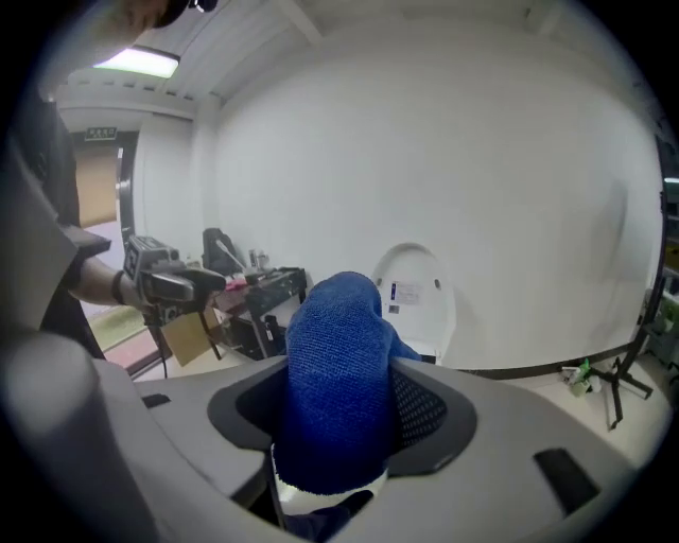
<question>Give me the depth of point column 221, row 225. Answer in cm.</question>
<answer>155.7 centimeters.</answer>
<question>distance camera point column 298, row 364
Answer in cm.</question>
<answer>8.3 centimeters.</answer>
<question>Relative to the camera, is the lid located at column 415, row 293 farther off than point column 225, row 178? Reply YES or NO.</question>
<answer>NO.</answer>
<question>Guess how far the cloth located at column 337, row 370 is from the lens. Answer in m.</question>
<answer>0.078 meters.</answer>
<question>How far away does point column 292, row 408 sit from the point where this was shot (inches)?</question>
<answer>3.0 inches.</answer>
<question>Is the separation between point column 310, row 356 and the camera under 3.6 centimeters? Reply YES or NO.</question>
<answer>NO.</answer>
